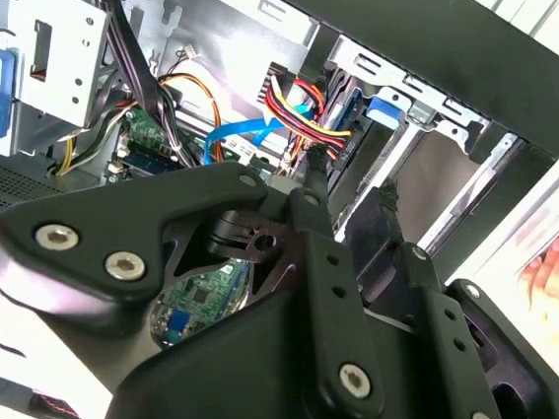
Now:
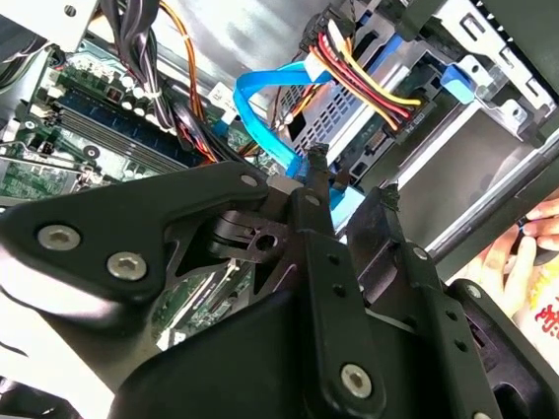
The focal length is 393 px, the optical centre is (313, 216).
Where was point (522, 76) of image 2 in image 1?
[436, 98]
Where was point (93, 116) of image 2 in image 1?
[147, 169]
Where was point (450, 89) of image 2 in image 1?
[373, 117]
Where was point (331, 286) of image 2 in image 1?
on the gripper
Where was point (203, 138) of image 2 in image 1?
hidden
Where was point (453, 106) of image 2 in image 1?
[391, 132]
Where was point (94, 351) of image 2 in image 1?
on the gripper
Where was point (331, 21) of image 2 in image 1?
[273, 76]
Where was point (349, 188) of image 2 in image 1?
hidden
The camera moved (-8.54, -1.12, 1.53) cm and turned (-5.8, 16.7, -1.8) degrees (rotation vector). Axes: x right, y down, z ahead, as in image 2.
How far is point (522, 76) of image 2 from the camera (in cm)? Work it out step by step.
In image 1: (436, 98)
Lens distortion: small
Without the rotation = (436, 98) rotated by (5.8, -16.7, 1.8) degrees = (324, 62)
Shift in x = 324 - 522 = -198 px
Pixels from centre = 324 - 313 = 11 px
Depth = (focal length * move right - pixels from centre * move ahead) / shift = (393 * (-8.54) - 11 * 1.53) / (-198) = (-3356.22 - 16.83) / (-198) = -3373.05 / (-198) = 17.0 cm
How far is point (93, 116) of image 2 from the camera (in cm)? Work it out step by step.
In image 1: (147, 169)
Lens distortion: small
Without the rotation = (147, 169) rotated by (5.8, -16.7, 1.8) degrees = (-15, 106)
Shift in x = -15 - 93 = -108 px
Pixels from centre = -15 - 313 = -328 px
Depth = (focal length * move right - pixels from centre * move ahead) / shift = (393 * (-8.54) - (-328) * 1.53) / (-108) = (-3356.22 - (-501.84)) / (-108) = -2854.38 / (-108) = 26.4 cm
